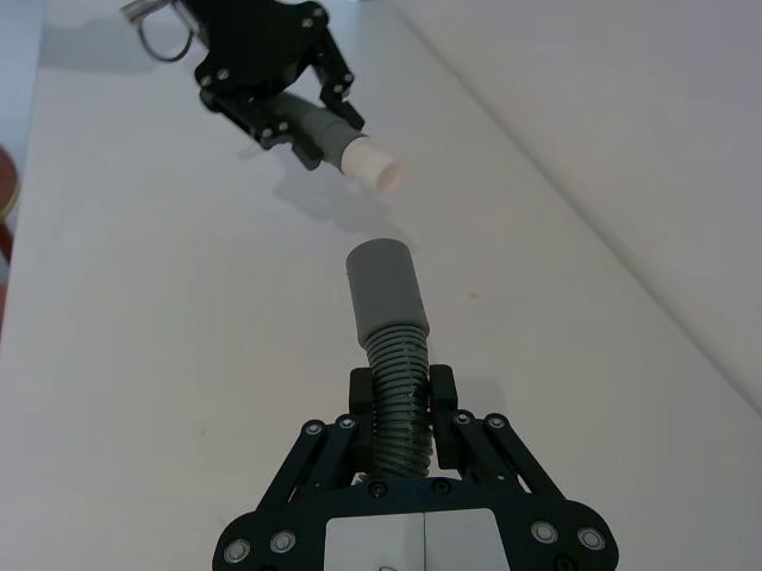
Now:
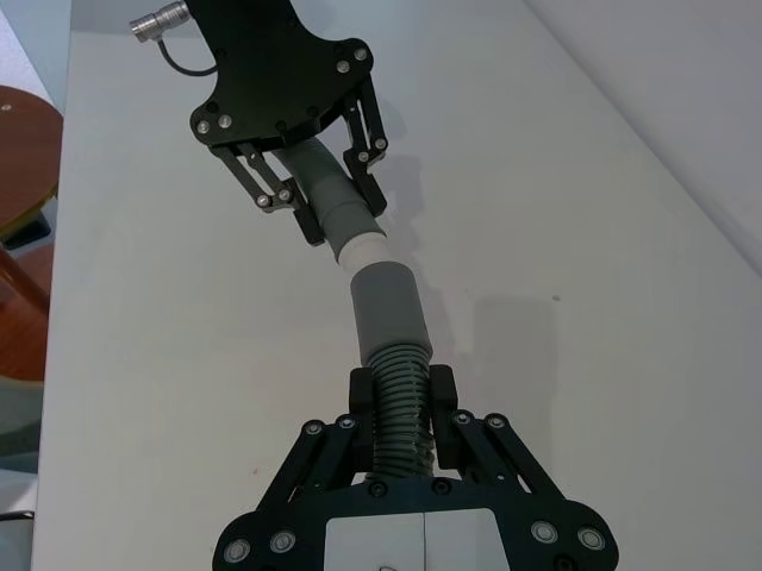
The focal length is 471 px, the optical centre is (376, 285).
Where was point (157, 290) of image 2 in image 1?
[95, 320]
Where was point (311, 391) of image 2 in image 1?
[243, 396]
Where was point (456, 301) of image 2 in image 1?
hidden
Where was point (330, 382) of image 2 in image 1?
[261, 386]
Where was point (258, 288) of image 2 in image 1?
[194, 313]
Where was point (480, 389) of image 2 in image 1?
hidden
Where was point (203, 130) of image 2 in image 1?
moved
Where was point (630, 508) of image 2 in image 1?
hidden
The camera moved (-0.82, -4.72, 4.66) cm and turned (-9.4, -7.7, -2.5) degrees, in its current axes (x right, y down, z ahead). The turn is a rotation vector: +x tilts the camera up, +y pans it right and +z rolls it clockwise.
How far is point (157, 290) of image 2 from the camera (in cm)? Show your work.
Match in image 1: (95, 320)
Lens distortion: small
Corrected for the turn = (95, 320) rotated by (9.4, 7.7, 2.5) degrees = (175, 232)
Parallax in y = 232 − 290 = -58 px
Pixels from centre = 232 − 285 = -53 px
Depth = (focal length × move down − pixels from centre × move ahead) / parallax = (471 × (-4.72) − (-53) × 4.66) / (-58) = (-2223.12 − (-246.98)) / (-58) = -1976.14 / (-58) = 34.1 cm
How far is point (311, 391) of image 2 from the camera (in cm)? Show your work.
Match in image 1: (243, 396)
Lens distortion: small
Corrected for the turn = (243, 396) rotated by (9.4, 7.7, 2.5) degrees = (309, 311)
Parallax in y = 311 − 391 = -80 px
Pixels from centre = 311 − 285 = 26 px
Depth = (focal length × move down − pixels from centre × move ahead) / parallax = (471 × (-4.72) − 26 × 4.66) / (-80) = (-2223.12 − 121.16) / (-80) = -2344.28 / (-80) = 29.3 cm
